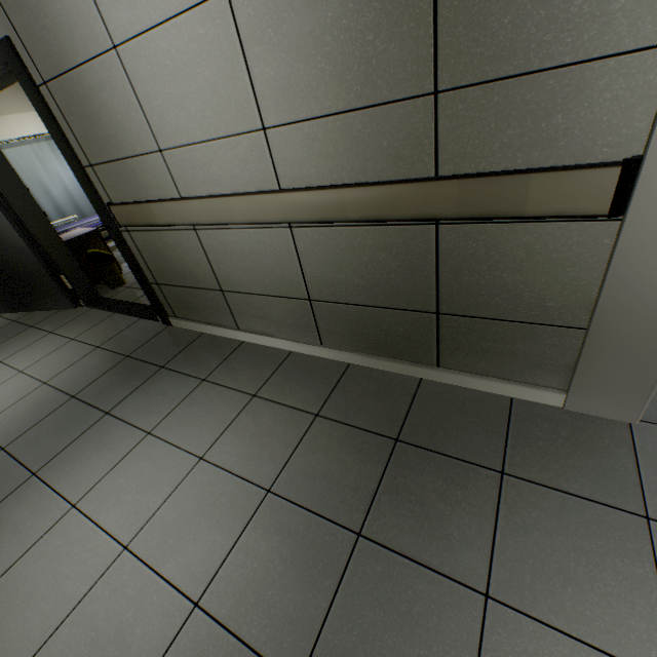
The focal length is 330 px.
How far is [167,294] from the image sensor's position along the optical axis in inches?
117

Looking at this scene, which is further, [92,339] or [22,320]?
[22,320]

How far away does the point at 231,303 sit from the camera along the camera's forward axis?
259cm

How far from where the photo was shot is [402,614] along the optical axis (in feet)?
3.87

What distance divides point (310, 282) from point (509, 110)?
1269 millimetres

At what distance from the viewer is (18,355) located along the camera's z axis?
3.37 metres

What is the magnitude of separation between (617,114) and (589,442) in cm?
135

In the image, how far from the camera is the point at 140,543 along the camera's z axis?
157 cm

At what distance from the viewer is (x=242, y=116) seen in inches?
63.2

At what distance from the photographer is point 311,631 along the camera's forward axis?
1188 millimetres

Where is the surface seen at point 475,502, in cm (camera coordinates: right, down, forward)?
(64, 76, 143)

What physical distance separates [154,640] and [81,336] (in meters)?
3.13

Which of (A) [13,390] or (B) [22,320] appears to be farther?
(B) [22,320]

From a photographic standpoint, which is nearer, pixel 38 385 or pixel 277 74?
pixel 277 74

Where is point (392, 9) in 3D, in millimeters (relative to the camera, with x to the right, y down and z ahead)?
(219, -1086, 1119)

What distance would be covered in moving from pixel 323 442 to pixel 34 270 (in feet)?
13.3

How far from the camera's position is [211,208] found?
2.01m

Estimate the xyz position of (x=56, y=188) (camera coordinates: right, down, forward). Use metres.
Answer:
(-4.67, -2.41, 5.65)

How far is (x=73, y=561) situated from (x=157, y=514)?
0.39 m

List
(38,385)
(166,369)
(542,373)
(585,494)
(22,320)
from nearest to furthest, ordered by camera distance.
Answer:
(585,494)
(542,373)
(166,369)
(38,385)
(22,320)

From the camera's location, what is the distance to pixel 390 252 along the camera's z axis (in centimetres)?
167

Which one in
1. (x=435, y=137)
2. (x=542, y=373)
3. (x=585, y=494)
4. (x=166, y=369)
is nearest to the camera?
(x=435, y=137)

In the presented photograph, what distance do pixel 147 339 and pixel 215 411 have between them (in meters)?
1.43
